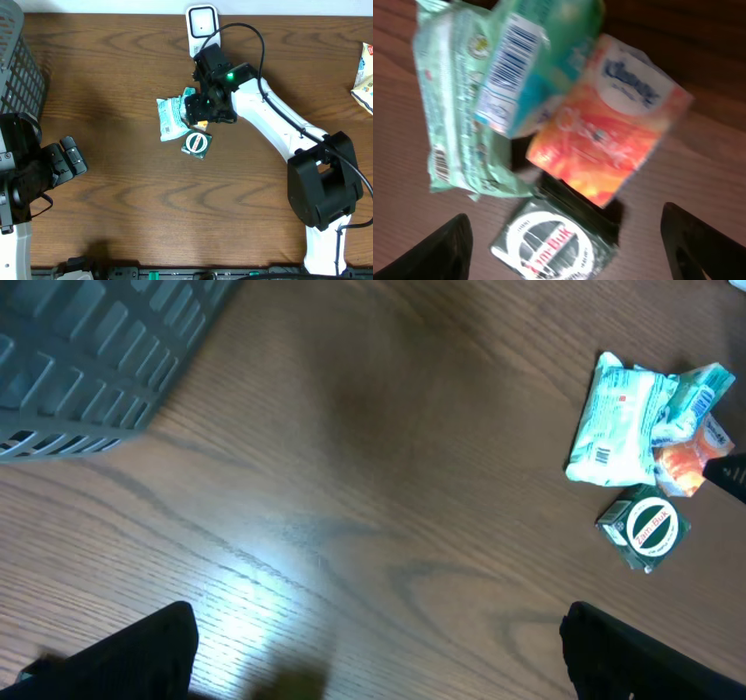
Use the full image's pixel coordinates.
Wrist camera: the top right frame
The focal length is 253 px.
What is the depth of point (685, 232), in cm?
7.7
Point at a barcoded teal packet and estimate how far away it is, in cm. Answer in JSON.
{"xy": [514, 71], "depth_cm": 10.2}
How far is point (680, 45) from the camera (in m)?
0.13
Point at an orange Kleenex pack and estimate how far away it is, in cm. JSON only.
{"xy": [608, 132], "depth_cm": 12.2}
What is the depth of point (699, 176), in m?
0.15
